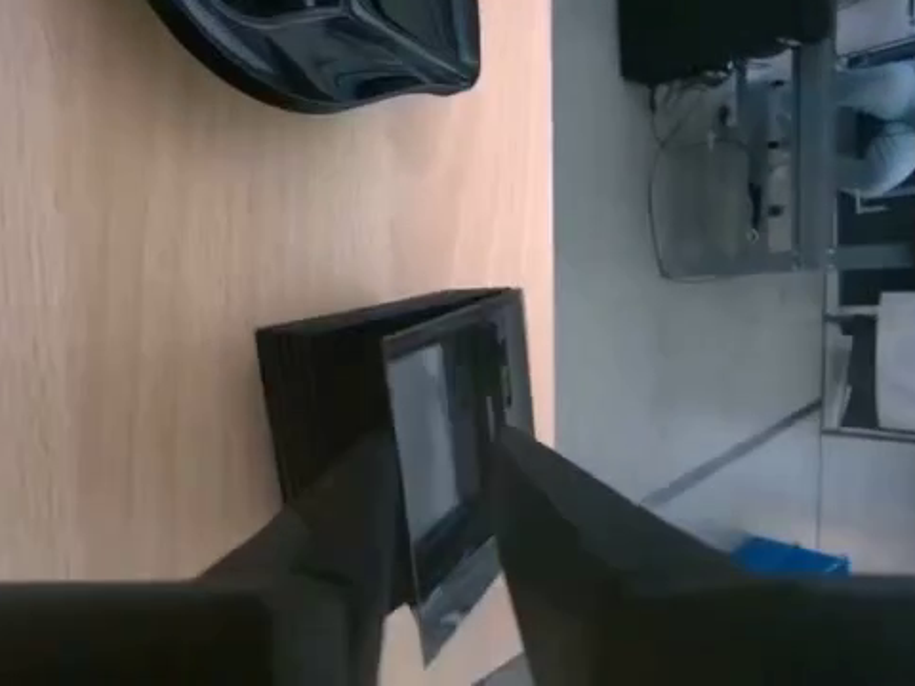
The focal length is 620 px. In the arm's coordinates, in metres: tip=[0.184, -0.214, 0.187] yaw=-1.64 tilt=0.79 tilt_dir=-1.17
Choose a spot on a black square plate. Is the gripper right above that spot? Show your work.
Black square plate: pixel (328, 382)
Where the gripper would land: (302, 423)
Offset right in the image: about -0.006 m (measured parallel to the ground, though from here the point appears right of the landing spot)
Offset up in the image: about 0.012 m
Image right, in the arm's axes = (cos(yaw), sin(yaw)) = (cos(-1.64), sin(-1.64)) = (-0.069, -0.998)
Image up, in the arm's axes = (-sin(yaw), cos(yaw)) = (0.998, -0.069)
Move = offset right * image right + offset up * image up = -0.006 * (-0.069, -0.998) + 0.012 * (0.998, -0.069) = (0.012, 0.005) m
Target = tip + move = (0.184, -0.214) + (0.012, 0.005) = (0.196, -0.209) m
Distance to move = sqrt(0.012^2 + 0.005^2) = 0.013 m
Lined up (within 0.02 m)? 0.013 < 0.02, so yes
